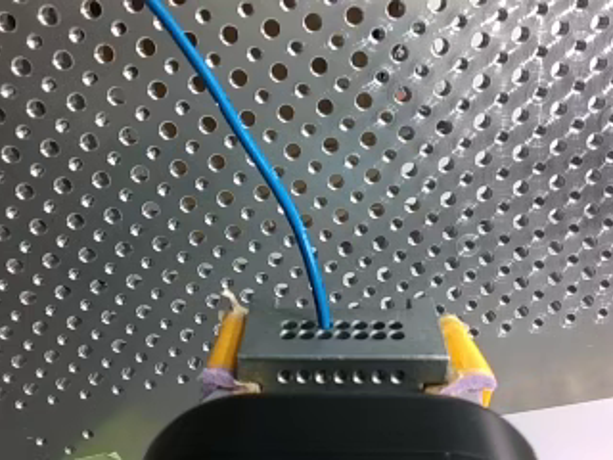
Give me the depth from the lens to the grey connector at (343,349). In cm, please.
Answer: Its depth is about 12.0 cm.
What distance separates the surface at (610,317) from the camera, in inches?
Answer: 13.6 in, roughly.
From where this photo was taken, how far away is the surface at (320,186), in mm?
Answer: It's 311 mm away.
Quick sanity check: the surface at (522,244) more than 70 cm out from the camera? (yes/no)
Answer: no
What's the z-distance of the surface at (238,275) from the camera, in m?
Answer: It's roughly 0.330 m from the lens.
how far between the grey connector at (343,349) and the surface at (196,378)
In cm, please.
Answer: About 25.6 cm.
